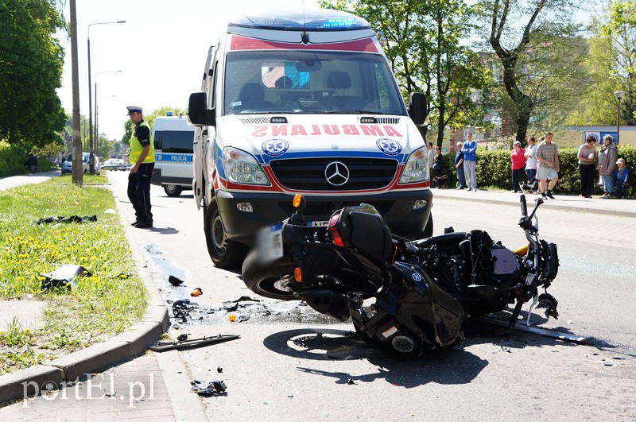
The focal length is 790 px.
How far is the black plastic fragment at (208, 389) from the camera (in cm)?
441.8
